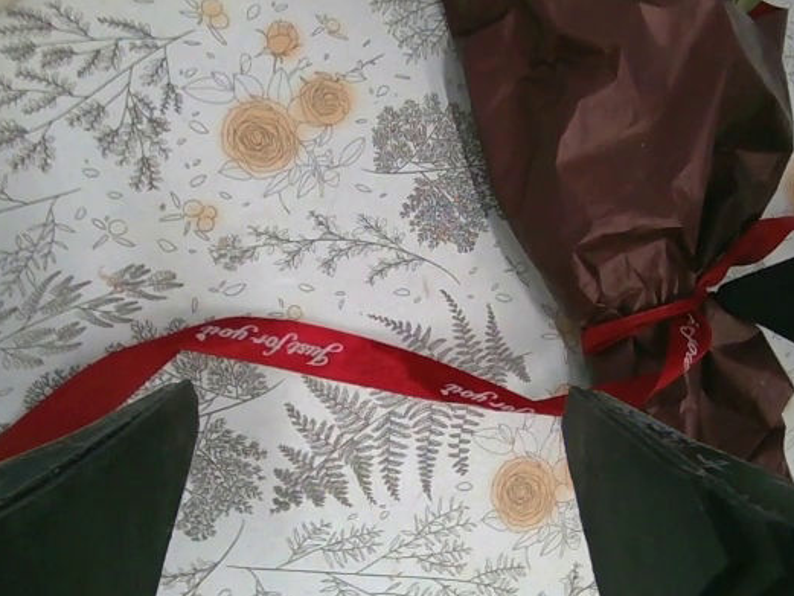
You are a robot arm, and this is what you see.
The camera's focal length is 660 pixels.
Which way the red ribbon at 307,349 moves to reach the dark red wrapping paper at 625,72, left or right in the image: right.
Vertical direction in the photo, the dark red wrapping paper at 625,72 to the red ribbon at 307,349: down.
